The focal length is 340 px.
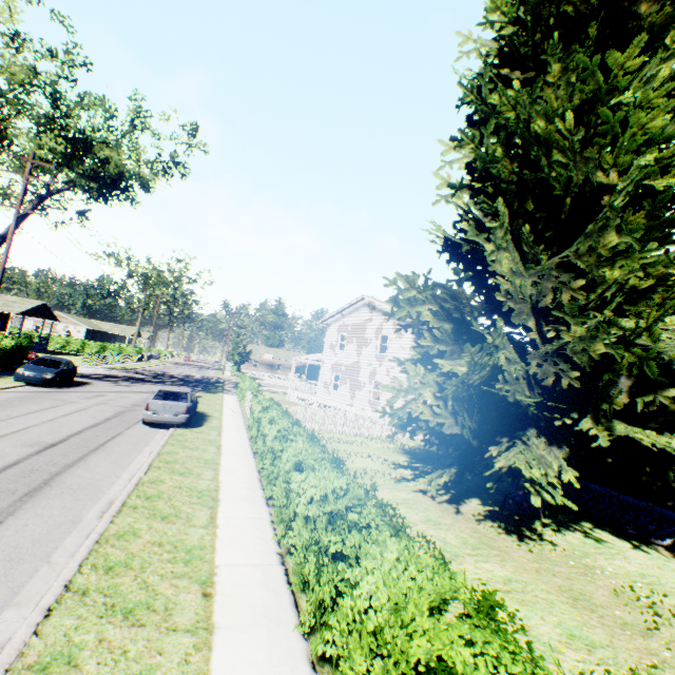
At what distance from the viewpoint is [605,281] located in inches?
353

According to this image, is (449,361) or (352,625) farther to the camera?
(449,361)

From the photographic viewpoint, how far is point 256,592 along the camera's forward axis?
5094 mm

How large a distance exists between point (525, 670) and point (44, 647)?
4.86 metres

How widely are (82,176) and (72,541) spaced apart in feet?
69.5

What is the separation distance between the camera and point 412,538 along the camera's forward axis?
408 centimetres

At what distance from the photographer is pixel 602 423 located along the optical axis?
8.00 m

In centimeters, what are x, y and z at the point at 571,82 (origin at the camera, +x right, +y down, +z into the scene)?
(735, -802, 1062)

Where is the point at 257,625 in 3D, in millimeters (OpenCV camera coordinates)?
(-1050, 3803, 4449)

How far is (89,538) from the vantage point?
575cm

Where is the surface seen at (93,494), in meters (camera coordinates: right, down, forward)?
(-5.51, 3.53, 7.61)

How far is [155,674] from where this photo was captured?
140 inches

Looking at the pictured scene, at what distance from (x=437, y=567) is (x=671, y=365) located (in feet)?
26.1

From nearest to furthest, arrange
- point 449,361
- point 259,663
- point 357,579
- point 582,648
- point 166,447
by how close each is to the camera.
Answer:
1. point 357,579
2. point 259,663
3. point 582,648
4. point 449,361
5. point 166,447

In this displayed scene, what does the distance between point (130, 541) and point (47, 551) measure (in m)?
1.15

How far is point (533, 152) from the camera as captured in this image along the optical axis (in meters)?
9.78

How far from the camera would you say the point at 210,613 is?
4.53m

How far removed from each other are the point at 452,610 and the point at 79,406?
17.9 meters

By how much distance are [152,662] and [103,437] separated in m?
10.4

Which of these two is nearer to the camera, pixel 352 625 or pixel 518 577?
pixel 352 625

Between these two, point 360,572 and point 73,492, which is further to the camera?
point 73,492

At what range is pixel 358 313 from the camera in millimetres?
28719

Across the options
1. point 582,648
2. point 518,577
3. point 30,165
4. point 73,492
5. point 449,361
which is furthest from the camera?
point 30,165
